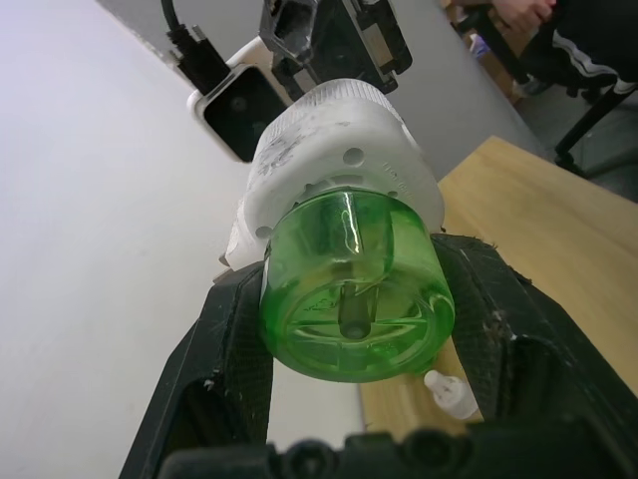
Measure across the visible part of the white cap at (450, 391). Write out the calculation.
True size ≈ 3.0 cm
Opposite edges: (438, 404), (462, 381)
Size in pixels = √((462 - 438)² + (404 - 381)²) = 33 px
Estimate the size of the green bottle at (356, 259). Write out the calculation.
True size ≈ 4.5 cm
Opposite edges: (356, 190), (356, 381)
Size in pixels = 381 - 190 = 191 px
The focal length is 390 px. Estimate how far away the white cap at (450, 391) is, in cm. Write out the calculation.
Distance = focal length · true size / size in pixels = 390 · 3.0 / 33 = 35.5 cm
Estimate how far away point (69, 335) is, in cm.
26.5
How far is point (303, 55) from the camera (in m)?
0.142
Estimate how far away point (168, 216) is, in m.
0.463
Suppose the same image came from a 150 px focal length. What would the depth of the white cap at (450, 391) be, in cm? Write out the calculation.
Distance = focal length · true size / size in pixels = 150 · 3.0 / 33 = 13.6 cm
